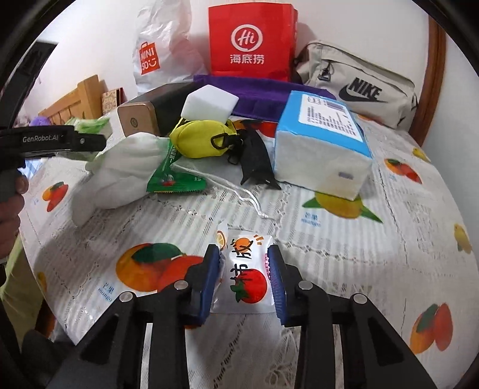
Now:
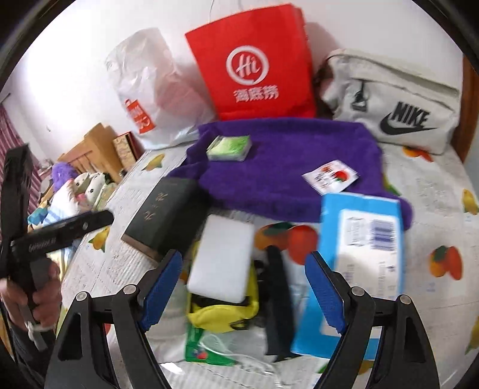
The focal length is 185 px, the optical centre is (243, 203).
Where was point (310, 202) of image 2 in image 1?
[281, 102]
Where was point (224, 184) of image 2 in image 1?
hidden
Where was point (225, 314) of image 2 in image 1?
[209, 126]
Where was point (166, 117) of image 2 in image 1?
[171, 62]
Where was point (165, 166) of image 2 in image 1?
hidden
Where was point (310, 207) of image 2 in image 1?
[280, 105]
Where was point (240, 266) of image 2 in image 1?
[228, 102]
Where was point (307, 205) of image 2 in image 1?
[278, 103]
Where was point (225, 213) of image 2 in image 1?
hidden
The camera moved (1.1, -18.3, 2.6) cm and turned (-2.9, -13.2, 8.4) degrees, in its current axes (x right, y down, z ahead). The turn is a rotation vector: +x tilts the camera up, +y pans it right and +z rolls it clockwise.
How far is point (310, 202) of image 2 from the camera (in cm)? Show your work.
Same point in image 1: (281, 102)
Lens distortion: too large to triangulate
Depth: about 20.6 cm
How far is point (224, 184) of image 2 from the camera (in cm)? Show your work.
Same point in image 1: hidden, so can't triangulate
Depth: about 30.8 cm
